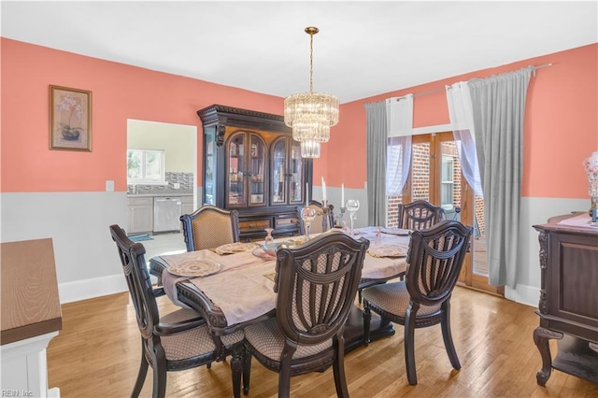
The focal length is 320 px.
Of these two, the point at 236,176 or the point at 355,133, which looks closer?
the point at 236,176

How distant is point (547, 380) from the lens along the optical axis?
6.73 ft

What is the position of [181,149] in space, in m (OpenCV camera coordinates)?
(-2.81, -1.17, 7.76)

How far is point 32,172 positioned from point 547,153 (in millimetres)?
5081

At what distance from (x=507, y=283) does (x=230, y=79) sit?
398 cm

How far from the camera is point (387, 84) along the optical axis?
4223 millimetres

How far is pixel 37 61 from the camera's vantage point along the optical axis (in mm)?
3129

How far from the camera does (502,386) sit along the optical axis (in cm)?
202

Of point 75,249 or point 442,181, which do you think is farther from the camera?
point 442,181

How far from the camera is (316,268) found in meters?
1.49

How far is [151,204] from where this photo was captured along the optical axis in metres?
6.88

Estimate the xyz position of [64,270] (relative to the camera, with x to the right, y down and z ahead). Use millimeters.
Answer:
(-2435, 741, 3359)

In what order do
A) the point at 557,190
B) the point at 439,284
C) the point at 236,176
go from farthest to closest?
1. the point at 236,176
2. the point at 557,190
3. the point at 439,284

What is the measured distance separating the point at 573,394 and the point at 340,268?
1720 millimetres

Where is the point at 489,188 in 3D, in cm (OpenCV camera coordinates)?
(208, -12, 354)

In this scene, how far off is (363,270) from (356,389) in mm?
729

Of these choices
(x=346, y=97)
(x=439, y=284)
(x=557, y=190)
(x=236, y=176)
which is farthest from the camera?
(x=346, y=97)

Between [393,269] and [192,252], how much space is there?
138 centimetres

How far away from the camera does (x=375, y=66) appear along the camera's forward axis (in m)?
3.57

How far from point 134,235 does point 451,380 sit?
640cm

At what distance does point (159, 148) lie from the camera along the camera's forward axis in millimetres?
7402

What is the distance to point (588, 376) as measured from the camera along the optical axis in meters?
1.96

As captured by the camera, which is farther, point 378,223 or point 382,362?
point 378,223
